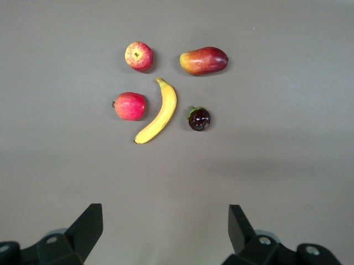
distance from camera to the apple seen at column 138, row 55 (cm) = 53.2
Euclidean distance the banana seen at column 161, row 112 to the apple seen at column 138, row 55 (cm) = 15.4
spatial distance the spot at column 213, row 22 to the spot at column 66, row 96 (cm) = 46.0
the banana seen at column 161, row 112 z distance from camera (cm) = 57.5
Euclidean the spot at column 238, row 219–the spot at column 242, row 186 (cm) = 53.3
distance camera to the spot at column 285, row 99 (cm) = 58.6
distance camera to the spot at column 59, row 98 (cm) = 61.9
